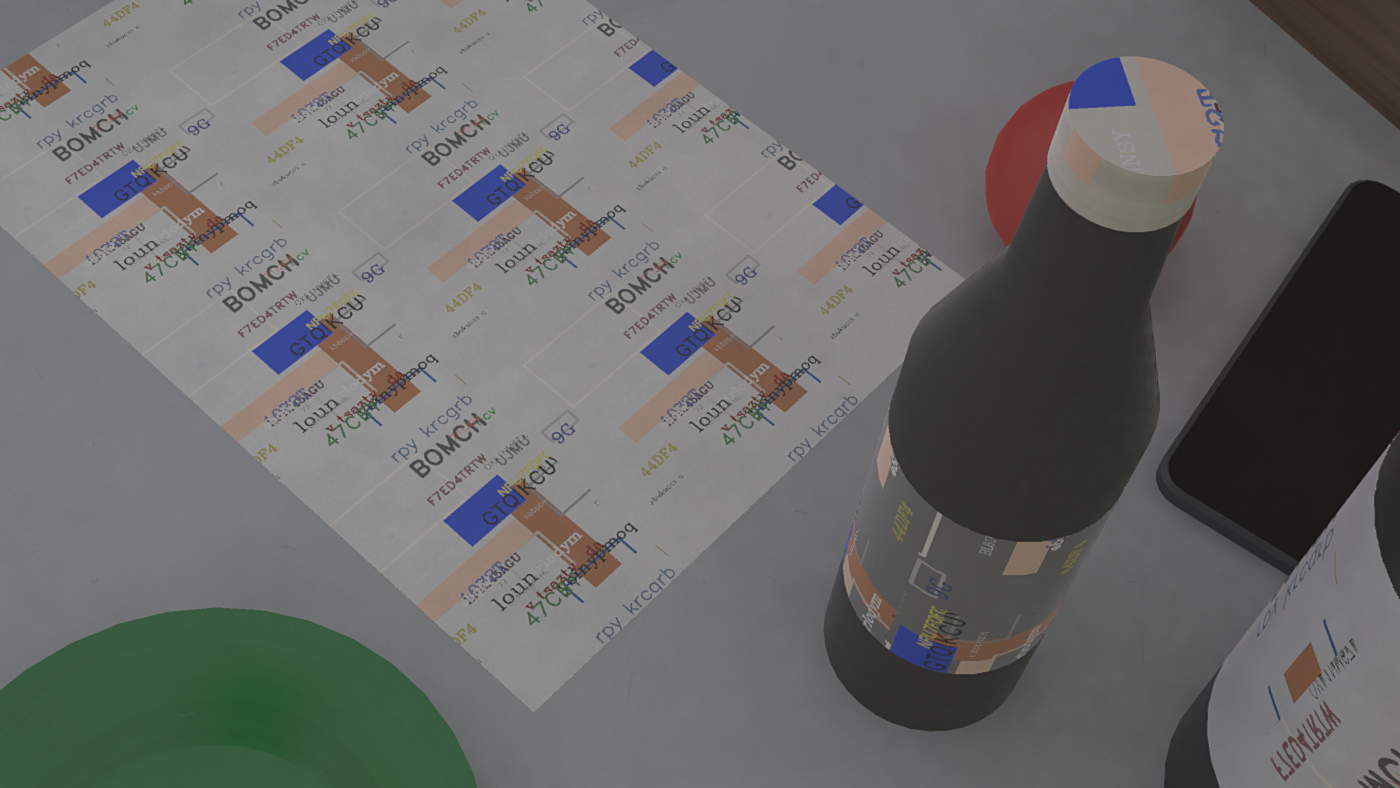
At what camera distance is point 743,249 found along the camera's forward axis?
61.6 centimetres

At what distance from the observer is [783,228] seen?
0.623m

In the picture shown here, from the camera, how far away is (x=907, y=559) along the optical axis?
1.506ft

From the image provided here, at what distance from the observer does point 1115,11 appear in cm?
69.2

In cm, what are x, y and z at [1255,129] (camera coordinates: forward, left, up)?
(66.5, -20.0, 9.5)

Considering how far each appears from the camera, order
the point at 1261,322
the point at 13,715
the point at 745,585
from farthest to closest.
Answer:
the point at 1261,322 > the point at 745,585 > the point at 13,715

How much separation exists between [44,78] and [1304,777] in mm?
461

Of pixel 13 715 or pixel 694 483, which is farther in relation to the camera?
pixel 694 483

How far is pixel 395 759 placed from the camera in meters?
0.496

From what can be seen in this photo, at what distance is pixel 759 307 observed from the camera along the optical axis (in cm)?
60.4

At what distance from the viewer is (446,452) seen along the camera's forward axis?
0.565m

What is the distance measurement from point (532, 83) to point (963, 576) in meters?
0.280

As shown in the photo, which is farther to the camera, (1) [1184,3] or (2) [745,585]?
(1) [1184,3]

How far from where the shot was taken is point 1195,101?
1.161 ft

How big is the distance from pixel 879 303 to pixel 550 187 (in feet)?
0.387

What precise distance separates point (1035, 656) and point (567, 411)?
0.528ft

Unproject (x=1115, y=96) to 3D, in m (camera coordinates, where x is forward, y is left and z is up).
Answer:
(0.353, -0.080, 0.057)
